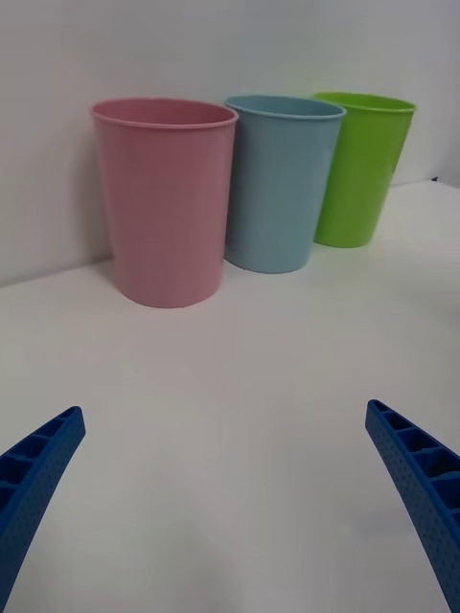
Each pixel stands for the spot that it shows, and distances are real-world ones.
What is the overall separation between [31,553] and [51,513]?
0.087 ft

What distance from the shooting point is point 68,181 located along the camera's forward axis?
483 mm

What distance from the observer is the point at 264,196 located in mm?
500

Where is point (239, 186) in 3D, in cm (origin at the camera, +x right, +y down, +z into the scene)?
(1.4, -16.5, 50.8)

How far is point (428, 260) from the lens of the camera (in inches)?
25.23

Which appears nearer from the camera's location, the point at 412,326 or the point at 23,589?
the point at 23,589

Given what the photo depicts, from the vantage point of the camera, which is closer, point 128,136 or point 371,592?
point 371,592

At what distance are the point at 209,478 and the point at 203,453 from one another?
24mm

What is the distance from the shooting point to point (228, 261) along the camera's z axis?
1.944 ft

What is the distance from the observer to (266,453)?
12.71 inches

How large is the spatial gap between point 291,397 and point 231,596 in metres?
0.18

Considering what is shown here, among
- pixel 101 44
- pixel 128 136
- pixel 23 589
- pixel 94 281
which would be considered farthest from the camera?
pixel 94 281

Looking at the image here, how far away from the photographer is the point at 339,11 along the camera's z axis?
0.57m

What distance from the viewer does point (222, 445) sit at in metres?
0.33

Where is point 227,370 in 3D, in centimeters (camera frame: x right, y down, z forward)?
(-0.1, 6.6, 40.5)

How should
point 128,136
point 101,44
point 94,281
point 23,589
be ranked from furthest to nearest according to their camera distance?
point 94,281, point 101,44, point 128,136, point 23,589

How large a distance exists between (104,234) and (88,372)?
9.36 inches

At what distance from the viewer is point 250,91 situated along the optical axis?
1.825 feet

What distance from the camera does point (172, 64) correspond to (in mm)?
476

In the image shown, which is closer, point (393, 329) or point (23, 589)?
point (23, 589)

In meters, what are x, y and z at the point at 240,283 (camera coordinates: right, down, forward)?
(0.016, -0.035, 0.543)

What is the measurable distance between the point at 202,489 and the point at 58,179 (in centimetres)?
40.6

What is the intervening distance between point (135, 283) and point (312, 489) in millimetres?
308
